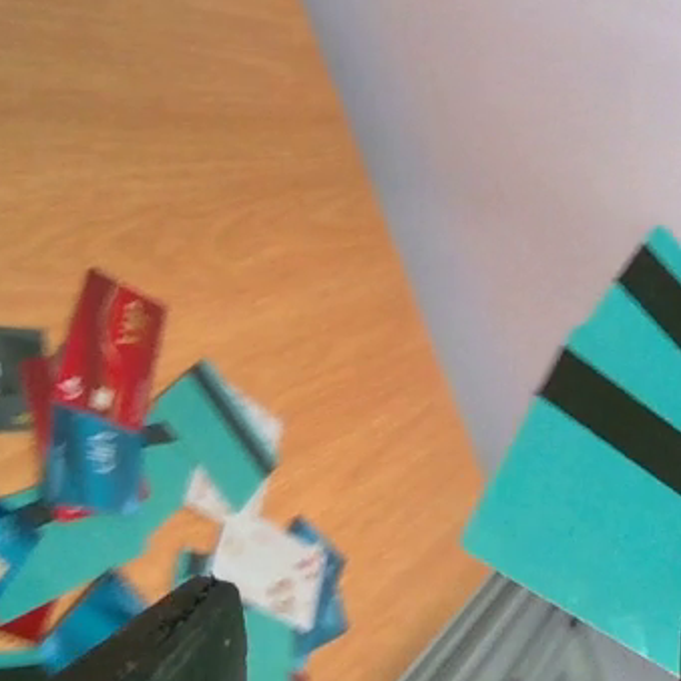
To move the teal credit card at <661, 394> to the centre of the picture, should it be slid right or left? left
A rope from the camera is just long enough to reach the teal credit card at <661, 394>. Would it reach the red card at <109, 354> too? no
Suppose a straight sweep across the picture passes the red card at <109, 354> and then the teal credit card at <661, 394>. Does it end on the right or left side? right
